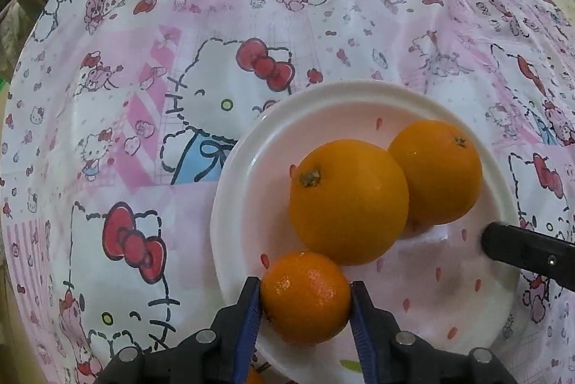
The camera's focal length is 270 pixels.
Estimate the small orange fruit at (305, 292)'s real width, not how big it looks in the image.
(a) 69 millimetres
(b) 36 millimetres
b
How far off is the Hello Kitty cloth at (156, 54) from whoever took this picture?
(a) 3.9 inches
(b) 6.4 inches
b
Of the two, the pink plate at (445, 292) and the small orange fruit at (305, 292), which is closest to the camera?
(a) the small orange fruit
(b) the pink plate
a
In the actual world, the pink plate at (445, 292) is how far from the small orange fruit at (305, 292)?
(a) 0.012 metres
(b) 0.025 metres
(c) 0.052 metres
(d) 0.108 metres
d
